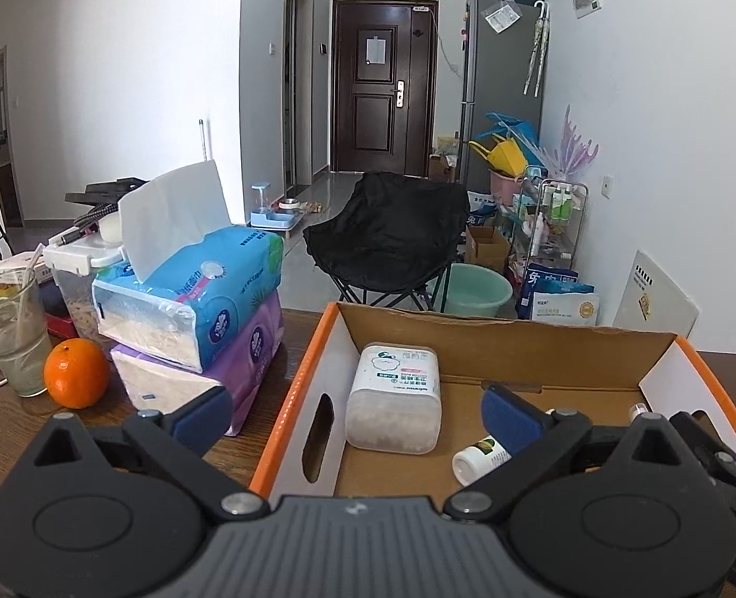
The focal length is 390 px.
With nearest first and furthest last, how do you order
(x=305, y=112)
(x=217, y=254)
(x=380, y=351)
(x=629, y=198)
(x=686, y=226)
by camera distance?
1. (x=217, y=254)
2. (x=380, y=351)
3. (x=686, y=226)
4. (x=629, y=198)
5. (x=305, y=112)

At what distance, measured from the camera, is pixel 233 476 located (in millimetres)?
244

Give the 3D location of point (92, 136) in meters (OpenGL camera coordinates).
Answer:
(-2.227, 1.316, -2.389)

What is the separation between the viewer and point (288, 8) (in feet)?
8.915

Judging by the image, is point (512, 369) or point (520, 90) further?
point (520, 90)

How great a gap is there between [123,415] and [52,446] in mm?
259

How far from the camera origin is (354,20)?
3586 millimetres

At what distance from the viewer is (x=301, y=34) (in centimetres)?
316.4

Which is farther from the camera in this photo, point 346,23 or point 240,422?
point 346,23

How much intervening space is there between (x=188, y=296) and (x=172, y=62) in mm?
2717

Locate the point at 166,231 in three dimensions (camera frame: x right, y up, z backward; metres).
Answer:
(-0.140, 0.046, -0.244)

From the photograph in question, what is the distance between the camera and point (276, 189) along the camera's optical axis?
3.141m

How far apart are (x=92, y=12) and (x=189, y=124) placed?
1482 mm

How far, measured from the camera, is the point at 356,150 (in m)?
4.372

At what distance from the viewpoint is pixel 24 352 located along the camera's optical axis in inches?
10.27

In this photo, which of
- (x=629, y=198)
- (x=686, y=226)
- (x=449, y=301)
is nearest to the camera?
(x=686, y=226)

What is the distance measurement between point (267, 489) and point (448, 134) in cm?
447.2

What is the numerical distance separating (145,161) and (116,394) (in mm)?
2808

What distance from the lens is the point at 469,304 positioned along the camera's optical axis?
1.672m

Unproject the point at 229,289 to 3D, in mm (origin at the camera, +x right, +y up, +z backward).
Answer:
(-95, 6, -257)

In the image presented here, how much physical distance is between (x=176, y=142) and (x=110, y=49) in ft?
3.410

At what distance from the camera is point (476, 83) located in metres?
2.353

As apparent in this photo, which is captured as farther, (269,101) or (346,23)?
(346,23)
